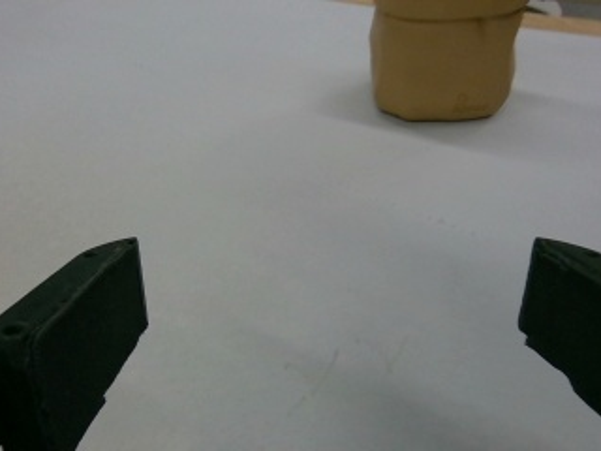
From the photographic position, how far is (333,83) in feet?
0.900

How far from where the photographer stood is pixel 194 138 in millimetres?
236

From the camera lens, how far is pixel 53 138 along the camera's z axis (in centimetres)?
24.5

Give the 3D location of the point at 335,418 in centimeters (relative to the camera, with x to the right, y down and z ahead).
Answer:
(1.1, 6.0, 12.7)

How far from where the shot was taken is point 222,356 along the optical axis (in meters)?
0.143

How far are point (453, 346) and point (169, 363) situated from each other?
0.323 feet

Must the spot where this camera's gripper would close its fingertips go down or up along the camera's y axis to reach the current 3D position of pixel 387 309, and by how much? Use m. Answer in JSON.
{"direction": "down", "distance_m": 0.025}

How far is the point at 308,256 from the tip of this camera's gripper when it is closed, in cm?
6.0

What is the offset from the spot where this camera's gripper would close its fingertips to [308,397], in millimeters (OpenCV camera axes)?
(-4, 49, 19)

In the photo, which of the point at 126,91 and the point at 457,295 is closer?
the point at 457,295

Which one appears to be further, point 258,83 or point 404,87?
point 258,83

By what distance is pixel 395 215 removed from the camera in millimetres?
186

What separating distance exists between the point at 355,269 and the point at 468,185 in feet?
0.252

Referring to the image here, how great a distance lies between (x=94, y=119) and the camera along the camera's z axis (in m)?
0.257

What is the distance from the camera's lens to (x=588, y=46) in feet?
0.970

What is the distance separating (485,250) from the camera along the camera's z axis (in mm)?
169

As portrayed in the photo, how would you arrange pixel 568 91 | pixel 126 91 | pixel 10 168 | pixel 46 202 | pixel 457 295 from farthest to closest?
1. pixel 126 91
2. pixel 568 91
3. pixel 10 168
4. pixel 46 202
5. pixel 457 295

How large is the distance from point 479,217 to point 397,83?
0.088 meters

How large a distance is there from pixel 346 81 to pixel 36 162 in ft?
0.645

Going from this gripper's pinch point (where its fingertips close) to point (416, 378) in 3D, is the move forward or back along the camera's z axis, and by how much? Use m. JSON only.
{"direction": "forward", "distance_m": 0.022}

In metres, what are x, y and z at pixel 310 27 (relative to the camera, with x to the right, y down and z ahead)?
(0.009, -0.167, 0.342)

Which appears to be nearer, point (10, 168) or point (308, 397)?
point (308, 397)

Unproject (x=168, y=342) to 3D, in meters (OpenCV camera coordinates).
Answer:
(-0.048, 0.043, 0.147)

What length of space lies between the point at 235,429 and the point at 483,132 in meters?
0.196

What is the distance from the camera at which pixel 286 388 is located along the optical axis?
0.439ft

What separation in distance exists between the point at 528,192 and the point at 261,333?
0.458 feet

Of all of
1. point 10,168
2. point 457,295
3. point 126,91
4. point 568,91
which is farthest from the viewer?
point 126,91
